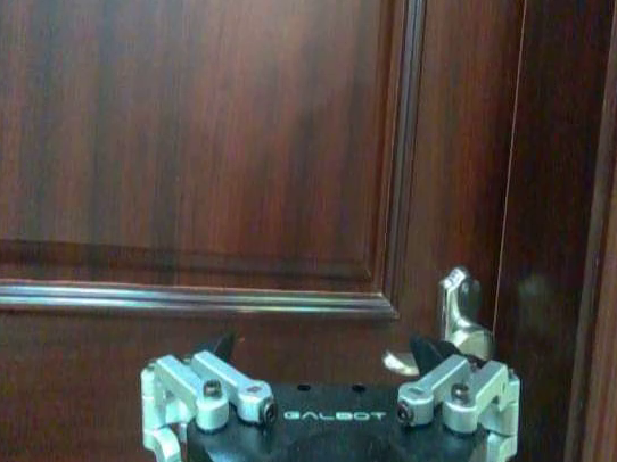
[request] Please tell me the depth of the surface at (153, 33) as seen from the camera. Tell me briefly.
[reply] 31.9 cm or so.
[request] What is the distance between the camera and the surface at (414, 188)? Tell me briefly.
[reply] 38.4 cm.
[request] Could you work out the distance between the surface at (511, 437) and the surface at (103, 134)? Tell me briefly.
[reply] Just about 33.6 cm.
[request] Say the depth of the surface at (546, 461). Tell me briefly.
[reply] Its depth is about 34.6 cm.
